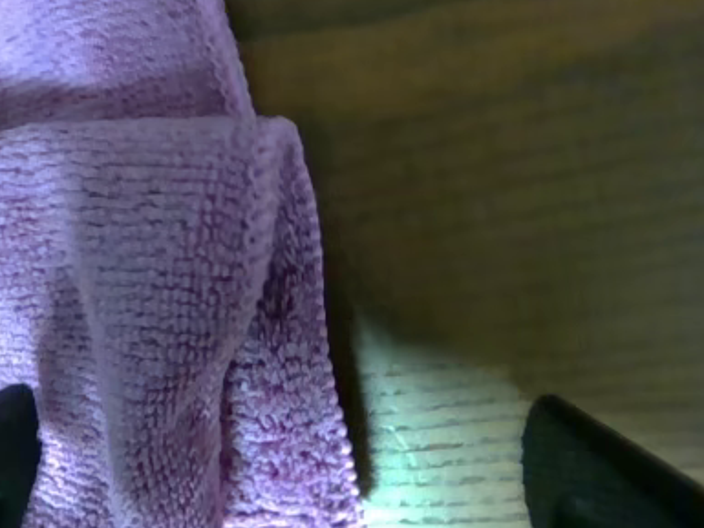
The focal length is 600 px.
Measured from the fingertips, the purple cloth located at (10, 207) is 2 in away.
